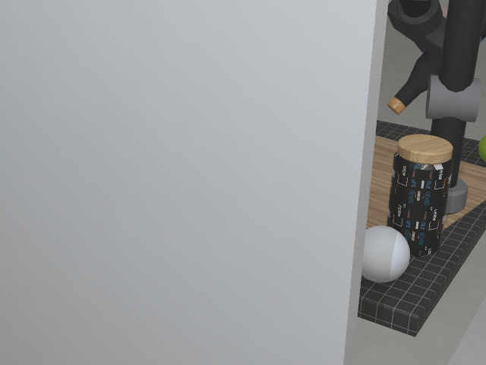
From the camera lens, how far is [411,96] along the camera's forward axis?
1.214 metres

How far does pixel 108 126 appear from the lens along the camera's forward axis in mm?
575

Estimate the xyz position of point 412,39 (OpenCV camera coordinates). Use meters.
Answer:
(0.282, -0.238, 1.145)

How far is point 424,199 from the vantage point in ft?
2.715

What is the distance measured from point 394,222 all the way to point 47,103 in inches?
18.00

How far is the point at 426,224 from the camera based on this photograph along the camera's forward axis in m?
0.842

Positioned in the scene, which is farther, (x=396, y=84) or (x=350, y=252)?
(x=396, y=84)

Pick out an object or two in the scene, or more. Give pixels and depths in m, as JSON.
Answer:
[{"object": "ball", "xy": [384, 254], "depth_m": 0.779}]

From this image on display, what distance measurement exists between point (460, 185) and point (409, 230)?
0.179 meters

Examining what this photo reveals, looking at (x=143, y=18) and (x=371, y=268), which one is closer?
(x=143, y=18)

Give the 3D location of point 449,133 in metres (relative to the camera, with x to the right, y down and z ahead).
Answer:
(0.281, -0.067, 0.937)

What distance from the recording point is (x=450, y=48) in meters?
0.889

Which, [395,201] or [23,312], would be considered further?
[395,201]

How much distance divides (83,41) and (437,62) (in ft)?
2.606

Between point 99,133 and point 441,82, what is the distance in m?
0.519

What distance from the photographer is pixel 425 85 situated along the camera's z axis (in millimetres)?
1209

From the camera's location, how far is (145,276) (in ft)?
2.024

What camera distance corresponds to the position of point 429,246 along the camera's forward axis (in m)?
0.857
